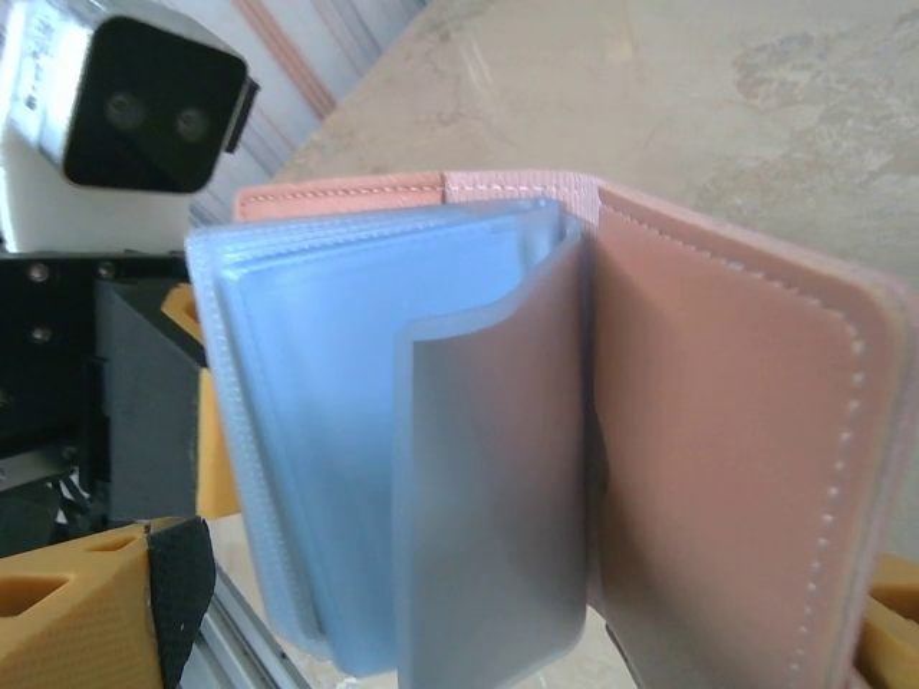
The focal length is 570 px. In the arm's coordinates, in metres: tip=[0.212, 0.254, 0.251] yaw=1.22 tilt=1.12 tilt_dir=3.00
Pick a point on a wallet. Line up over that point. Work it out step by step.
Wallet: pixel (521, 398)
Where the gripper would land: (460, 545)
Gap right in the image ≈ 0.019 m
Gap up in the image ≈ 0.012 m
Image right, in the arm's axes = (cos(yaw), sin(yaw)) = (cos(1.22), sin(1.22)) = (0.344, 0.939)
Image up, in the arm's axes = (-sin(yaw), cos(yaw)) = (-0.939, 0.344)
Move = gap right × image right + gap up × image up = 0.019 × (0.344, 0.939) + 0.012 × (-0.939, 0.344) = (-0.005, 0.022) m
Target = tip + move = (0.212, 0.254) + (-0.005, 0.022) = (0.207, 0.276) m
Length of the move = √((-0.005)² + 0.022²) = 0.023 m
Lined up before moving (within 0.02 m)? 0.023 ≥ 0.02, so no
